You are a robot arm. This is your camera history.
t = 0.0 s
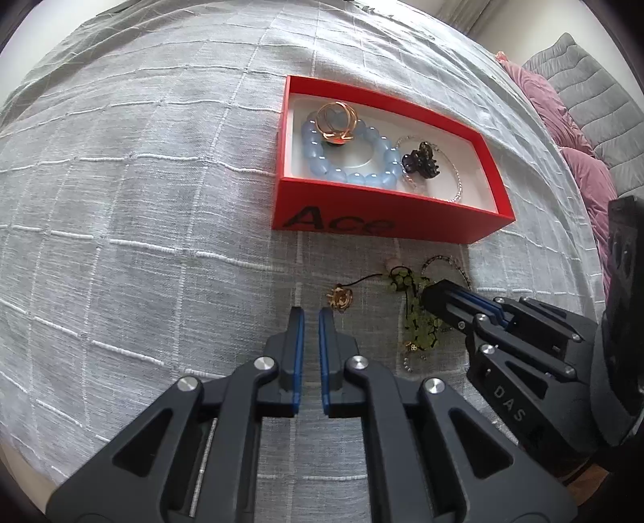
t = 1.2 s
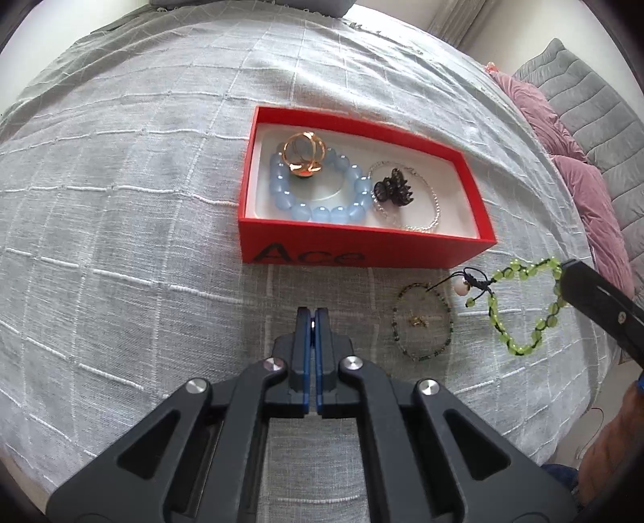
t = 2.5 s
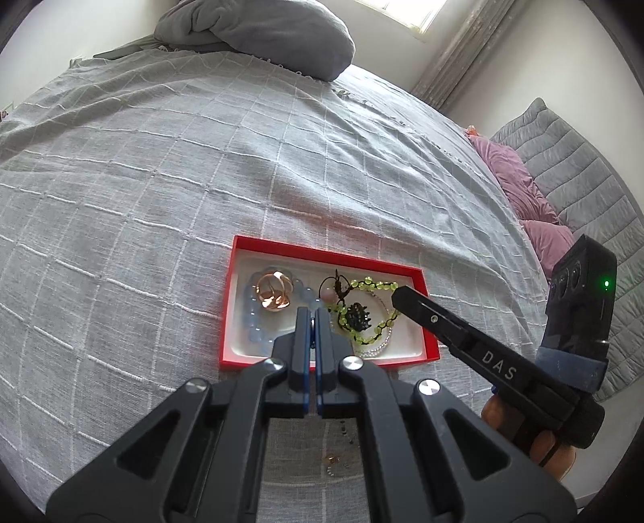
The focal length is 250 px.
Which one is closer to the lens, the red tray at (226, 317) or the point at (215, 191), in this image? The closer one is the red tray at (226, 317).
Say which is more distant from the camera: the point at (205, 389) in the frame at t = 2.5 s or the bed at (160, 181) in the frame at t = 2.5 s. The bed at (160, 181) in the frame at t = 2.5 s, I'd say.
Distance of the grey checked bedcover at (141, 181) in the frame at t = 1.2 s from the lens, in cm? I'd estimate 16.0 centimetres.
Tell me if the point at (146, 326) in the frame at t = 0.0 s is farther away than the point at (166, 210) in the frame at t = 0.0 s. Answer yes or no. No
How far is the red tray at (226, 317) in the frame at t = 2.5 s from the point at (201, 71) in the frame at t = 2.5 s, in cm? They're about 54.4 centimetres apart.
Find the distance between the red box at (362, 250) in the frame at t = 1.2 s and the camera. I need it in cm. That's 15.0 centimetres.
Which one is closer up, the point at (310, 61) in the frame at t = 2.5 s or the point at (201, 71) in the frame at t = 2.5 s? Pretty sure it's the point at (201, 71) in the frame at t = 2.5 s.
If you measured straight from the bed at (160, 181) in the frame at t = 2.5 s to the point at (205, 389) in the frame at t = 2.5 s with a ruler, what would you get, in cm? Estimated: 25.3 centimetres.
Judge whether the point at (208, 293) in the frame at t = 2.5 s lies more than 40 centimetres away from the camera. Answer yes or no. No
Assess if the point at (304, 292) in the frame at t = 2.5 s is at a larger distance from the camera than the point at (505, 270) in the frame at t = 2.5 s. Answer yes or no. No
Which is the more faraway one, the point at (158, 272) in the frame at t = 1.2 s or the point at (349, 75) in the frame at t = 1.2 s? The point at (349, 75) in the frame at t = 1.2 s.
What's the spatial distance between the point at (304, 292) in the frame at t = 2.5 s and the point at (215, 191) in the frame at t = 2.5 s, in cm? About 15.9 centimetres apart.
